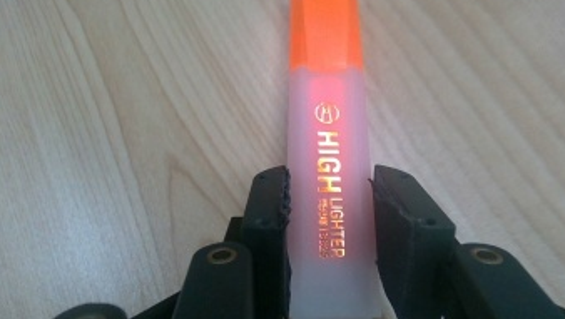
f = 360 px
- Based on this photo, what's the distance between the spot at (x=74, y=196) and the spot at (x=22, y=294)? Measure in millimeters. Digits only.
= 33
- how far apart the spot at (x=129, y=186) and the spot at (x=455, y=207)
Measure in millimeters. Digits only.
= 107
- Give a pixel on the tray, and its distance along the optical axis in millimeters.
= not in the image
- Find the highlighter and give the pixel.
= (x=328, y=142)
